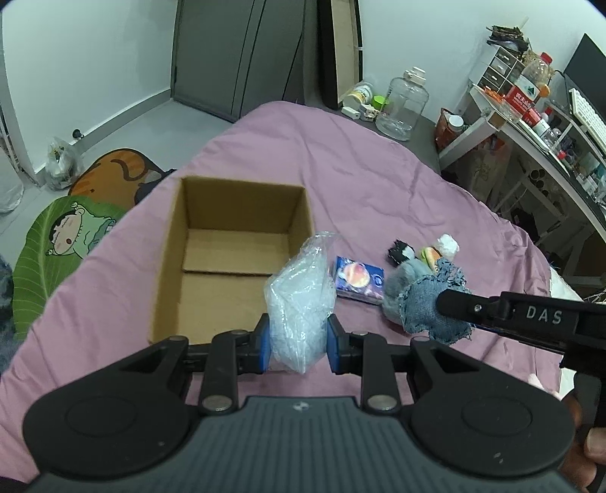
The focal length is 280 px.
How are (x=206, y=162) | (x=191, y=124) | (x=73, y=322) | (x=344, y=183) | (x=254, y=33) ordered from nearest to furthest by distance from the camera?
(x=73, y=322) < (x=206, y=162) < (x=344, y=183) < (x=254, y=33) < (x=191, y=124)

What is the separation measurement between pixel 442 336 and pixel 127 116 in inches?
61.78

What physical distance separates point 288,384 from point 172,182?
34.4 centimetres

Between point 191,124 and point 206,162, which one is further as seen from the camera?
point 191,124

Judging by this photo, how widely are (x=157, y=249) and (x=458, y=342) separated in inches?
17.61

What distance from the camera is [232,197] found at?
334 millimetres

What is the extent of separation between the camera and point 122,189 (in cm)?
92.6

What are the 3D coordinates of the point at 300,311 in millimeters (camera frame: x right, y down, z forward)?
(0, 29, 143)

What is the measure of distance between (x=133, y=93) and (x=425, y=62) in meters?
1.36

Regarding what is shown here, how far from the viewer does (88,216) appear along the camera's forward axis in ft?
2.67

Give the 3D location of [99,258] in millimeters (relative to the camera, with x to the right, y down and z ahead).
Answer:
(-265, 6, 305)

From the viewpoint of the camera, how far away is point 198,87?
50.23 inches

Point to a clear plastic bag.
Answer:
(299, 292)

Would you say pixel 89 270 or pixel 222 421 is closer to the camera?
pixel 222 421

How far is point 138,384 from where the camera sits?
60mm

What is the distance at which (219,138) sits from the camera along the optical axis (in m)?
0.50

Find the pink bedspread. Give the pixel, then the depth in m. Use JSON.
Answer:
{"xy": [379, 181], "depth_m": 0.536}

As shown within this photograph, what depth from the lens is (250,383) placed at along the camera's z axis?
284 mm

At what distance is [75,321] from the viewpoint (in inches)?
9.96
